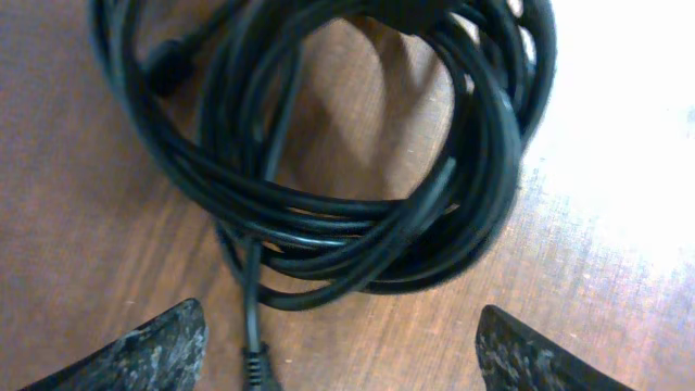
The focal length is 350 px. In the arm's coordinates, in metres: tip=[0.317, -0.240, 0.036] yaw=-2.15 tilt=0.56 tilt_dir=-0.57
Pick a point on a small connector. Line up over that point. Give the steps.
Small connector: pixel (167, 66)
Spot straight below the gripper: (345, 306)
Offset right in the image ≈ -0.074 m
Offset up in the image ≈ 0.091 m
Image right, in the arm's axes = (cos(yaw), sin(yaw)) = (cos(-2.15), sin(-2.15)) = (-0.547, -0.837)
Image up, in the arm's axes = (-sin(yaw), cos(yaw)) = (0.837, -0.547)
Move = offset right × image right + offset up × image up = -0.074 × (-0.547, -0.837) + 0.091 × (0.837, -0.547) = (0.117, 0.012) m
New position = tip + move = (0.317, -0.240) + (0.117, 0.012) = (0.434, -0.228) m
Length of the move = √(0.117² + 0.012²) = 0.118 m
Lined up before the move (within 0.02 m)? 0.118 ≥ 0.02, so no
